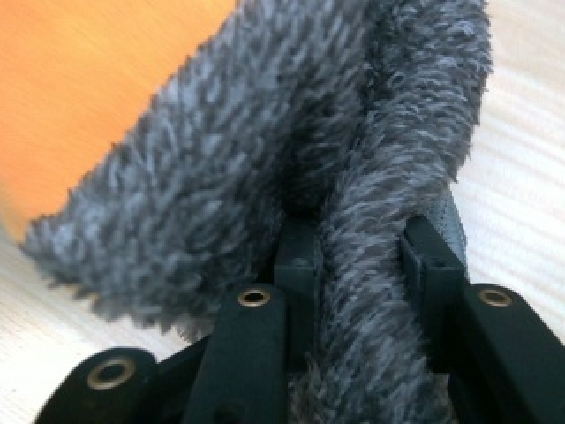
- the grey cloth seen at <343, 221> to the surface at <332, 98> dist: 2.8 centimeters
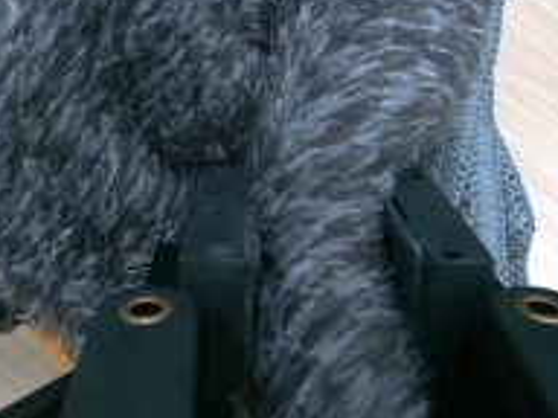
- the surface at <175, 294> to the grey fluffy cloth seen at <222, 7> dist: 4.9 centimeters
